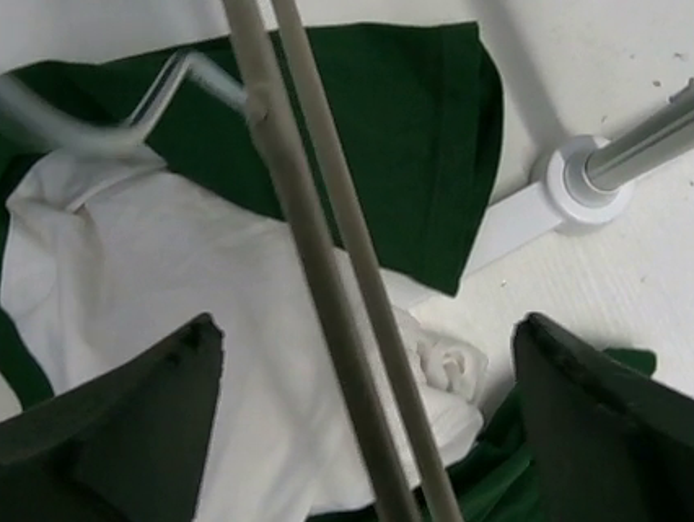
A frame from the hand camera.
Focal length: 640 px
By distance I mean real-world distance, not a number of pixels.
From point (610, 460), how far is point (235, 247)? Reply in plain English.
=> About 24.5 centimetres, straight-line.
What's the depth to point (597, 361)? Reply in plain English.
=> The depth is 11.0 centimetres.
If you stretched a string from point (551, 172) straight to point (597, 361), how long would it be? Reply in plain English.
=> Around 28.1 centimetres.
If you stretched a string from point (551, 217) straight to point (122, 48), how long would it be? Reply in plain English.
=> I get 27.4 centimetres.
